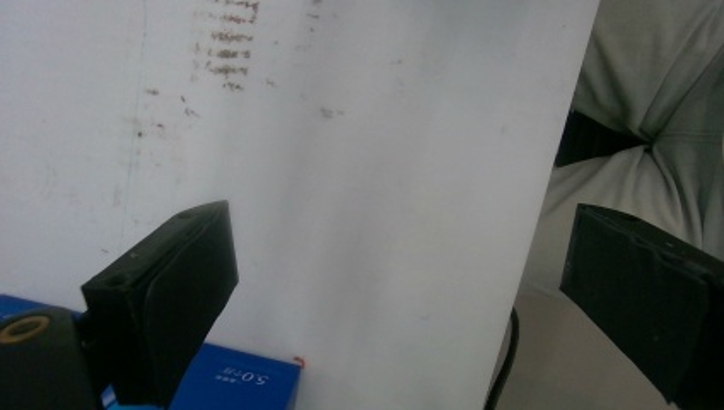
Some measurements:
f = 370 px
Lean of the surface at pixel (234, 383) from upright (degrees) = 3°
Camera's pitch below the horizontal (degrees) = 82°
